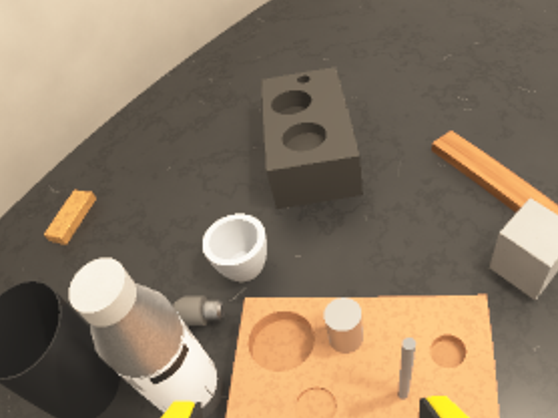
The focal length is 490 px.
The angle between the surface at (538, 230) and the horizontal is 0°.
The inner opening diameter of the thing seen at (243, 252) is 1.4 inches.
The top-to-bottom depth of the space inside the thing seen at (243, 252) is 1.2 inches.
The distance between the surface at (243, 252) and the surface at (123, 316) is 6.7 inches.
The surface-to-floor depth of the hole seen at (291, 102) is 0.7 inches.
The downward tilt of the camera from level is 47°.
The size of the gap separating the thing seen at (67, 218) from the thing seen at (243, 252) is 6.1 inches.
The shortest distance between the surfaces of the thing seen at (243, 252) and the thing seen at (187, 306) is 0.8 inches.
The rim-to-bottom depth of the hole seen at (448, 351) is 0.3 inches.
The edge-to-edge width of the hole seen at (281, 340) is 1.6 inches.
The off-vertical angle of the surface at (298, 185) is 0°.
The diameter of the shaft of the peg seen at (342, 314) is 0.8 inches.
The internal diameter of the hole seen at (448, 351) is 0.8 inches.
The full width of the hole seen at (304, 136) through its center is 1.4 inches.
